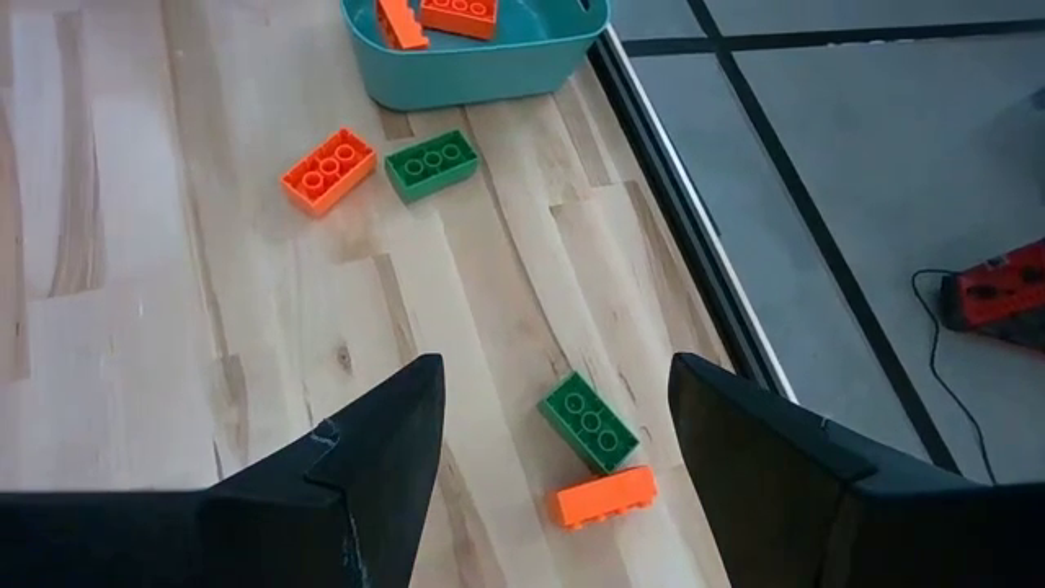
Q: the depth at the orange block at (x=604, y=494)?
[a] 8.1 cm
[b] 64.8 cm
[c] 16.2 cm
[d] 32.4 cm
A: d
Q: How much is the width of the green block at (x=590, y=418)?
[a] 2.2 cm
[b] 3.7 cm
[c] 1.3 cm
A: b
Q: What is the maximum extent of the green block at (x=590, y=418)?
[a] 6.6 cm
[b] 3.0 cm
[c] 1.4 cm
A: a
